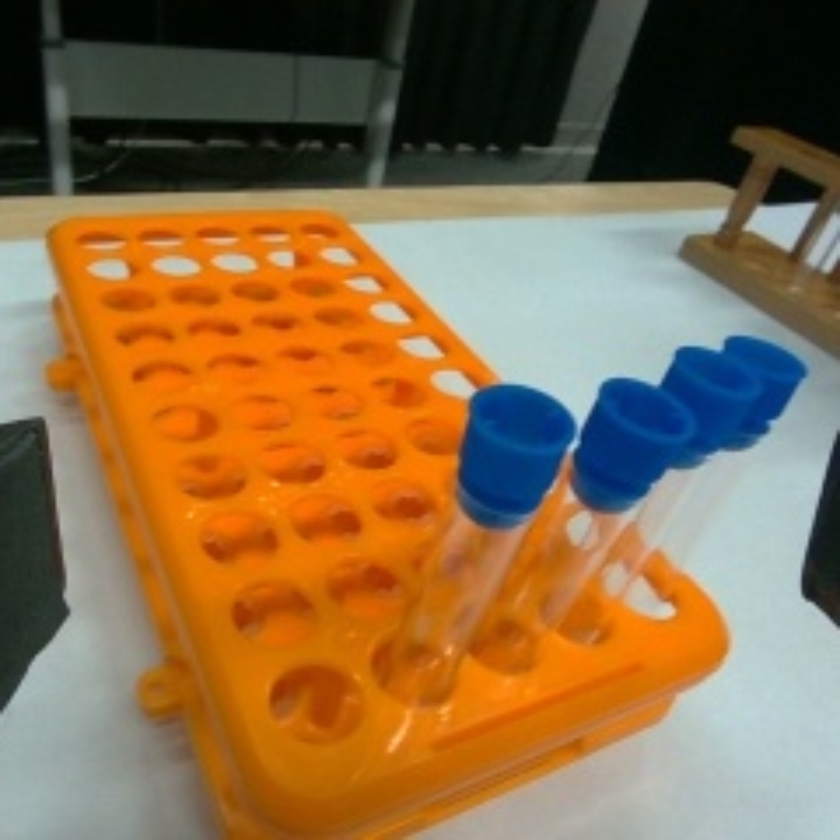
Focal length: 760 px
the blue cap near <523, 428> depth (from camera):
11.7cm
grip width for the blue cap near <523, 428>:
1.4cm
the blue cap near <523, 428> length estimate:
2.2cm
